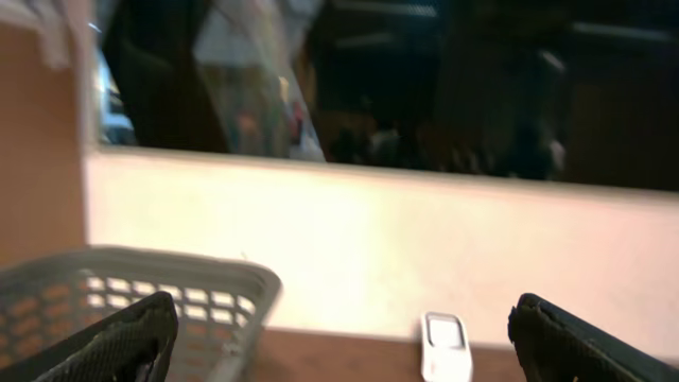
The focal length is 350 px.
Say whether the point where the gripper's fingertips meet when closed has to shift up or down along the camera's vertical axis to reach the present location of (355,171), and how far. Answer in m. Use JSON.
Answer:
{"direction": "up", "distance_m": 0.076}

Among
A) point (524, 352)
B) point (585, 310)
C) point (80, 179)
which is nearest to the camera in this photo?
point (524, 352)

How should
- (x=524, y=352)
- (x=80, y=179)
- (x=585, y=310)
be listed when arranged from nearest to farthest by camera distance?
1. (x=524, y=352)
2. (x=80, y=179)
3. (x=585, y=310)

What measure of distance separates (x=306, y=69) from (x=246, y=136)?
7.67 inches

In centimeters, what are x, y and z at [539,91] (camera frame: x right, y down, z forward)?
(42.2, -21.2, 72.8)

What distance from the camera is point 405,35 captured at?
0.720 m

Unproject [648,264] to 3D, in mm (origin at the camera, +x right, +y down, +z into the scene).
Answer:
(684, 163, 757)

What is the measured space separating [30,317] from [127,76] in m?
0.534

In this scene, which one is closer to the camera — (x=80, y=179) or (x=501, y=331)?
(x=80, y=179)

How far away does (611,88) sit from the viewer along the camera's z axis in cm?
72.2

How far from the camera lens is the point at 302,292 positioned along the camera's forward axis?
30.20 inches

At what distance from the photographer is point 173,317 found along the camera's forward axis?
3.78 inches

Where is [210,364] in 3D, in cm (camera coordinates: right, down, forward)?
(-16.9, 22.4, 44.2)

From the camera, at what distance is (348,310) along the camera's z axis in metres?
0.774

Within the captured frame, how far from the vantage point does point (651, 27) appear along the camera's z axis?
2.310 ft

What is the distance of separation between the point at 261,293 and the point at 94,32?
716 mm

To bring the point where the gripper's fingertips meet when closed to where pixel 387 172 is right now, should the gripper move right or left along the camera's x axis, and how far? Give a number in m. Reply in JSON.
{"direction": "right", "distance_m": 0.100}

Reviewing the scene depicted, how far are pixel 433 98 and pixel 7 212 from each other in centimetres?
80.3

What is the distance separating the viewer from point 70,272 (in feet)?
1.405

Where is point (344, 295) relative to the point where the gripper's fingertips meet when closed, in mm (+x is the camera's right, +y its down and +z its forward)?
(8, 198, 673)

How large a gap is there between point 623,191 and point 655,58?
0.924 feet

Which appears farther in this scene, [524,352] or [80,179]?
[80,179]

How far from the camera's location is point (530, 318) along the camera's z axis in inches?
3.43

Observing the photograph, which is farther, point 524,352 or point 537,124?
point 537,124

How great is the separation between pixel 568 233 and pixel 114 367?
86.6 cm

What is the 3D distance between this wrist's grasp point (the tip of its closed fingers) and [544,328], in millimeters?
51

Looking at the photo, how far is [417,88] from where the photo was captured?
736 millimetres
